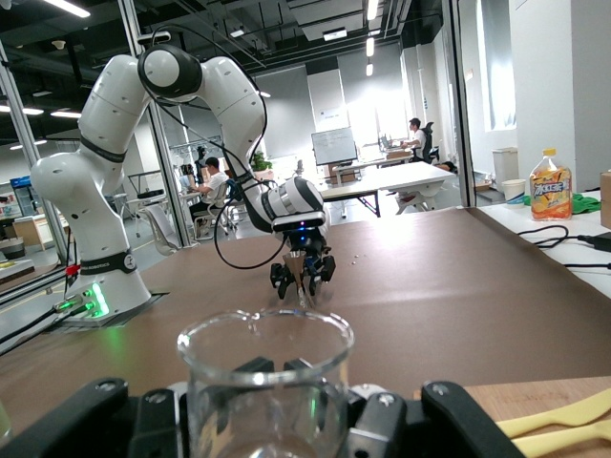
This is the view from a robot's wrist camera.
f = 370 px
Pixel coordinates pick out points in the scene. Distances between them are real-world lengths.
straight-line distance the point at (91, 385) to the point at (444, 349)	505 mm
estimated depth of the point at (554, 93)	2501 mm
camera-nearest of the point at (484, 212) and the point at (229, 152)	the point at (229, 152)
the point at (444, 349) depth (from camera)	524 mm
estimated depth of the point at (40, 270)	1669 mm
